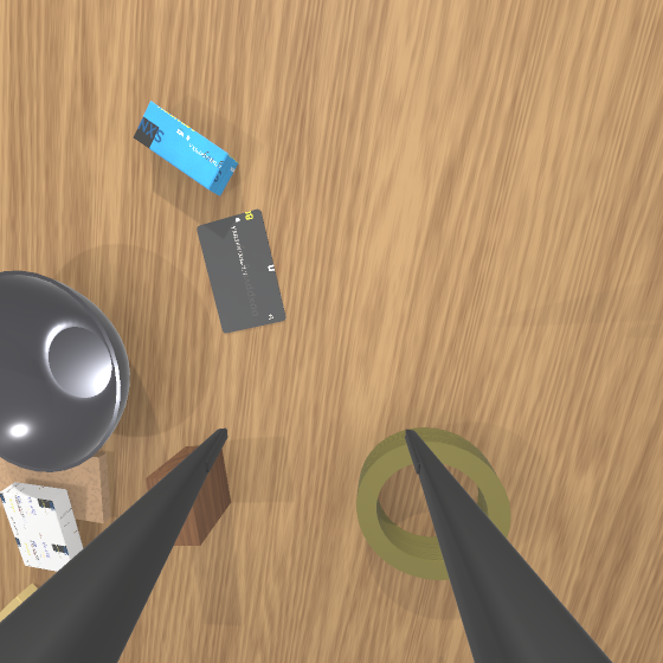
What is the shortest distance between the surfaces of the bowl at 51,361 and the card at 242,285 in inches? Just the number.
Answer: 2.8
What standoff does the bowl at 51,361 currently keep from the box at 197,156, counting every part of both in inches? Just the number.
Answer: 4.4
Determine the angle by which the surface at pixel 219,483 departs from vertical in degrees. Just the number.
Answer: 0
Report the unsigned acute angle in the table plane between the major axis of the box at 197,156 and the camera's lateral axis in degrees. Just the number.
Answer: 34
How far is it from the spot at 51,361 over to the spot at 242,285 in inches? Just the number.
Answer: 7.5
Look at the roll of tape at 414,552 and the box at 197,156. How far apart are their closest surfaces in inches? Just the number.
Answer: 8.8
